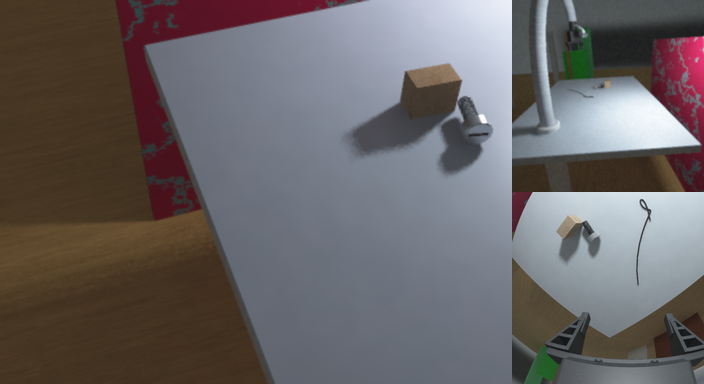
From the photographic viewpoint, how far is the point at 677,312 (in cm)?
117.7

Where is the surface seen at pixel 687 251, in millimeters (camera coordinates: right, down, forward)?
(258, -124, 301)

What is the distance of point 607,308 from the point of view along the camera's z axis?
1.592ft

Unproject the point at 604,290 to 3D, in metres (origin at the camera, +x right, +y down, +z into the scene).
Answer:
(-0.012, 0.009, 0.438)

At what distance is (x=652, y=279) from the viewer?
1.243ft

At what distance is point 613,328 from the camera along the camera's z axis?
549 millimetres

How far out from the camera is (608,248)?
353 mm

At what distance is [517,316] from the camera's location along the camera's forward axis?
1.97m

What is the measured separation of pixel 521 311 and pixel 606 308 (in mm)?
2178

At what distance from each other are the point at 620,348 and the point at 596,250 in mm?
1813

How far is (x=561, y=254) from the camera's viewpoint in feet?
1.29

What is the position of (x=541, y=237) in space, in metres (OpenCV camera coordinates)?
(-0.268, -0.190, 0.368)

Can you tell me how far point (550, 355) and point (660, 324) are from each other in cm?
150.3

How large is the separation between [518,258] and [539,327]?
196.0 centimetres

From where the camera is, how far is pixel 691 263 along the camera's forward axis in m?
0.32

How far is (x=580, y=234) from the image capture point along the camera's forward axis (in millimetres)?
343

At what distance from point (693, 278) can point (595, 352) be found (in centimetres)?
216.7
